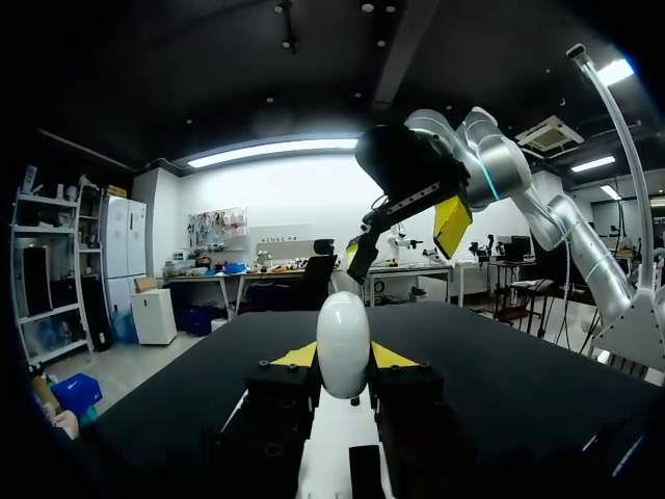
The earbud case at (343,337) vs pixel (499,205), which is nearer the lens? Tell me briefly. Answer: The earbud case at (343,337) is the nearer one.
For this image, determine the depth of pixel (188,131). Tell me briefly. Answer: 2.41 m from the camera.
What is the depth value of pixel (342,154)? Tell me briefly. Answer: About 3.14 m.
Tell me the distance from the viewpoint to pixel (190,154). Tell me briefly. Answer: Estimated at 2.48 m.
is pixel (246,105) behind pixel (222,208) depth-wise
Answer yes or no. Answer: No
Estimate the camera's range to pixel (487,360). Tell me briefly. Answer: 0.28 m.
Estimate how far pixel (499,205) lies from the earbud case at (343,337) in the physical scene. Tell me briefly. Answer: 4.40 m
